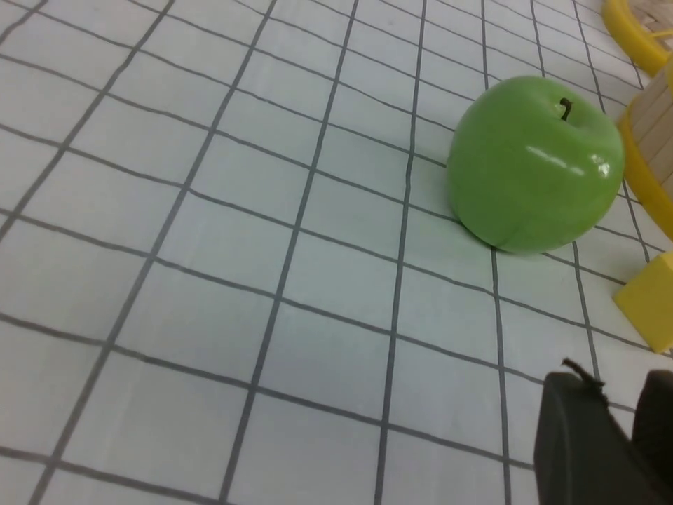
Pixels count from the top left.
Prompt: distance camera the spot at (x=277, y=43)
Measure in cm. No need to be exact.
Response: 36

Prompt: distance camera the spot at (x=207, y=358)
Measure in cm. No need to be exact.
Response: 22

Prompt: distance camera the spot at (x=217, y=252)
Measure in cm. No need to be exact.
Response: 25

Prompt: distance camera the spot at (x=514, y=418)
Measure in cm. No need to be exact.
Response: 25

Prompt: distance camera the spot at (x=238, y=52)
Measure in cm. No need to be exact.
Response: 35

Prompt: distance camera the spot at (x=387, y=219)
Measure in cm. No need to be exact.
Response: 30

